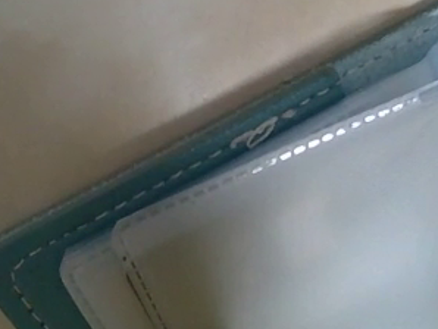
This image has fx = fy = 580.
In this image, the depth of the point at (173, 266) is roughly 3.4 inches.
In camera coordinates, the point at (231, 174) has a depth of 3.2 inches.
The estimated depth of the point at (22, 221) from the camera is 3.1 inches.
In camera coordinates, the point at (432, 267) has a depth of 3.9 inches.
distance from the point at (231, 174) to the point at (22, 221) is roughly 1.2 inches
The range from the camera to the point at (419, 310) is 4.0 inches.
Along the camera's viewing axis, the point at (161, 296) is 3.4 inches out.
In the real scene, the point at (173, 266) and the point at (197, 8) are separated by 1.5 inches, point to point.
